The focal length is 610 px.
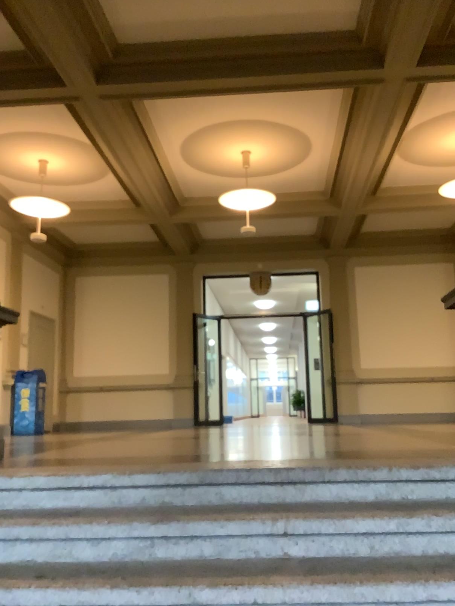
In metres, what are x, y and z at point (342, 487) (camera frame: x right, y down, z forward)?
(0.49, 0.78, 2.57)

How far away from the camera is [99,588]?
2062mm

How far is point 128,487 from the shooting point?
267 centimetres

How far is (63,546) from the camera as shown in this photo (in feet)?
7.80

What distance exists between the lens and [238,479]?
2.67 metres

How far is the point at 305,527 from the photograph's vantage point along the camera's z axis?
2347 mm

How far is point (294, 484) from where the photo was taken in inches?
103

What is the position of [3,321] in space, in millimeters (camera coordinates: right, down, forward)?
(-1351, 110, 3695)

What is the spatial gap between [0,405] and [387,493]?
89.2 inches

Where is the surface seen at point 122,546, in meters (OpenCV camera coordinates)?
(-0.41, 0.95, 2.36)

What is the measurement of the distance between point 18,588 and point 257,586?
0.81 metres

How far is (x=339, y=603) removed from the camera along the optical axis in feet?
6.47

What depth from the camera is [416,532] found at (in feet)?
7.49

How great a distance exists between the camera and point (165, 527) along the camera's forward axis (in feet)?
8.02
